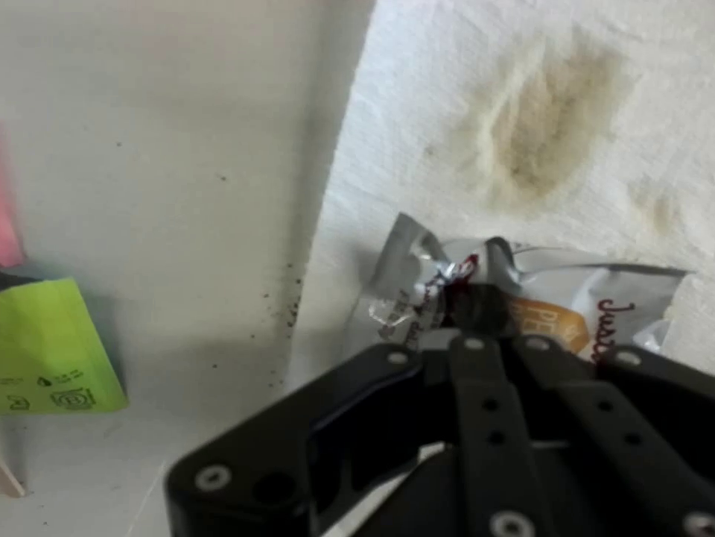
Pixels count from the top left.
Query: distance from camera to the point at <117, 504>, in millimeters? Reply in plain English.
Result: In this image, the depth of the point at <117, 504> is roughly 201mm.
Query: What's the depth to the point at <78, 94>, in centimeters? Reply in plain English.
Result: In this image, the depth of the point at <78, 94> is roughly 15.2cm.
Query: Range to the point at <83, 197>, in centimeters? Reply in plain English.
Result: The range from the camera to the point at <83, 197> is 16.2cm.
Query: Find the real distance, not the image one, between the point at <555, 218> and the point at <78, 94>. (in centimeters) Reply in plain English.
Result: The 3D distance between the point at <555, 218> and the point at <78, 94> comes to 14.0cm.
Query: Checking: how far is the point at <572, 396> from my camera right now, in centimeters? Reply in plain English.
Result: From the lens, the point at <572, 396> is about 9.9cm away.
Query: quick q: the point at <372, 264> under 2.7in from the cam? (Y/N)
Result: N
